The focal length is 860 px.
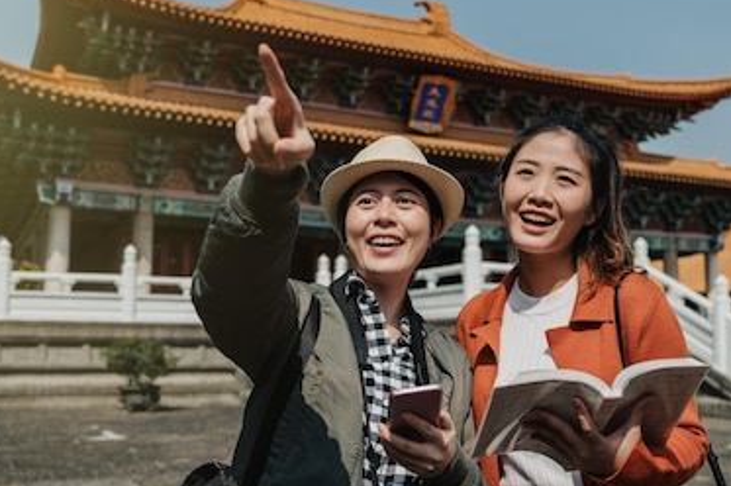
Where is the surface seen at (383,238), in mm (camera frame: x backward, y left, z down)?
(-1762, -37, -10)

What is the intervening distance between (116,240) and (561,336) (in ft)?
61.1

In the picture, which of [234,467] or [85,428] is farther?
[85,428]

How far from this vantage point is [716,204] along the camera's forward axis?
21.3 meters

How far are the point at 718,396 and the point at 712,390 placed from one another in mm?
183

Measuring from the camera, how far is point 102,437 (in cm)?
992

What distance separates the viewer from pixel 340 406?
160 cm

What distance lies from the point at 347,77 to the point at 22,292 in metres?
8.02

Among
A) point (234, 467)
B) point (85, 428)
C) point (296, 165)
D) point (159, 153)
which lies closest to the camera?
point (296, 165)

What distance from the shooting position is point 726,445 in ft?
29.3

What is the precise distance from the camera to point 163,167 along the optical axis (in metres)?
16.8

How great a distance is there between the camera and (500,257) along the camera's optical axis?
21.2 metres

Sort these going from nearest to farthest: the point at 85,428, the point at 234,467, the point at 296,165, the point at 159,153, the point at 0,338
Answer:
the point at 296,165 < the point at 234,467 < the point at 85,428 < the point at 0,338 < the point at 159,153

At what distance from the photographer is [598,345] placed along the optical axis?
1698mm

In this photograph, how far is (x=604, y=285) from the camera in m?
1.76

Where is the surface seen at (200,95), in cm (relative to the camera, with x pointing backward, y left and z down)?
(-1769, 331, -298)

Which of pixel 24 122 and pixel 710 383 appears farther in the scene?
pixel 24 122

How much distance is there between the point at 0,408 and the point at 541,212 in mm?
13374

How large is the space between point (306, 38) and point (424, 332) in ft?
52.4

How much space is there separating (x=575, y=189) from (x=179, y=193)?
15804 mm

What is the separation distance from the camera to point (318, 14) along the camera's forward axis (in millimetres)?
20522

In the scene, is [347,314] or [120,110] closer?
[347,314]

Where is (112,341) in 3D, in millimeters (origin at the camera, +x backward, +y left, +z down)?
(-14248, 4086, 1607)
